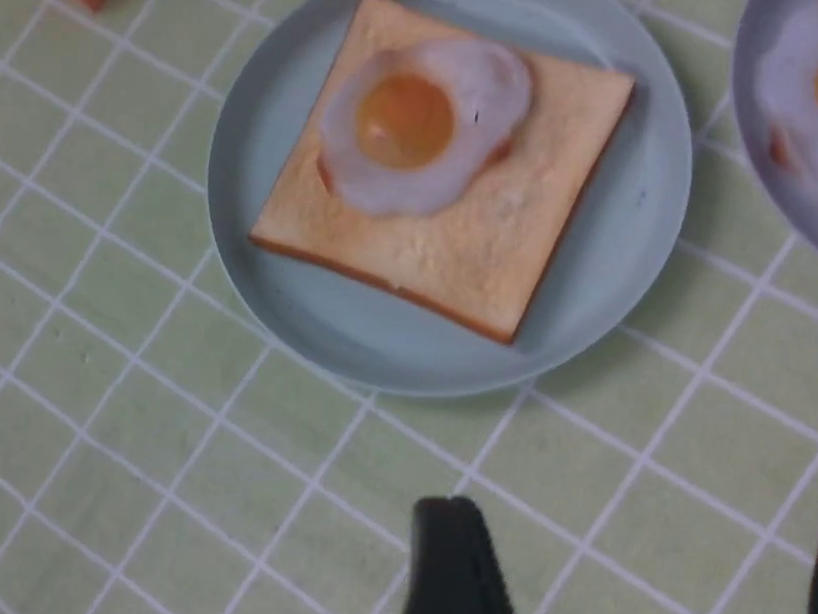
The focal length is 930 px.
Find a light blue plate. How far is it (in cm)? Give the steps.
Location: (374, 338)
Edge pixels: (208, 176), (690, 176)
Apparent size = 690 − 208 = 482 px
Physical size ≈ 18.7 cm
Depth = focal length × physical size ÷ apparent size = 930 × 18.7 ÷ 482 = 36.1 cm
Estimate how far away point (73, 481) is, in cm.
40.0
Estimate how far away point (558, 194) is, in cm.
35.2
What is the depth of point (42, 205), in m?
0.43
